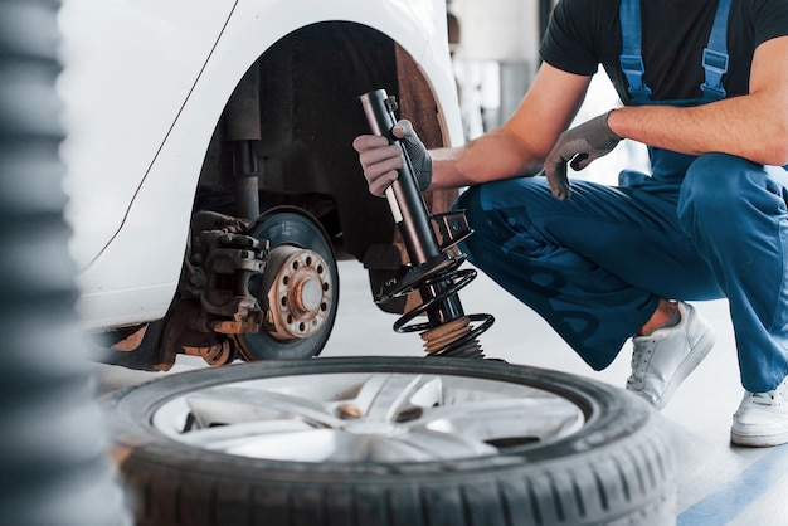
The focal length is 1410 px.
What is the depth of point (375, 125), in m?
2.34
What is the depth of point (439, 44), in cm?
272.9
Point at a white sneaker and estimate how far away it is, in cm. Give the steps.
Pixel: (669, 356)
Edge pixels: (638, 394), (701, 317)
Size in pixels = √((701 − 638)² + (394 − 317)²) = 99 px
Real size ≈ 18.4 cm
Distance = focal length × real size ÷ size in pixels = 1410 × 18.4 ÷ 99 = 262.1 cm
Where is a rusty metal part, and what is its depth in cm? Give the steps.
Pixel: (296, 292)
Edge pixels: (293, 339), (297, 248)
Size in pixels = √((297 − 293)² + (339 − 248)²) = 91 px
Real size ≈ 16.2 cm
Distance = focal length × real size ÷ size in pixels = 1410 × 16.2 ÷ 91 = 251.0 cm
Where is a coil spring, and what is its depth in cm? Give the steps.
Pixel: (452, 329)
Edge pixels: (436, 269), (456, 356)
Size in pixels = √((456 − 436)² + (356 − 269)²) = 89 px
Real size ≈ 14.5 cm
Distance = focal length × real size ÷ size in pixels = 1410 × 14.5 ÷ 89 = 229.7 cm
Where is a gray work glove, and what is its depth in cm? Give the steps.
Pixel: (578, 151)
Edge pixels: (548, 181), (611, 111)
Size in pixels = √((611 − 548)² + (181 − 111)²) = 94 px
Real size ≈ 17.1 cm
Distance = focal length × real size ÷ size in pixels = 1410 × 17.1 ÷ 94 = 256.5 cm
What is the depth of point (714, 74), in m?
2.50
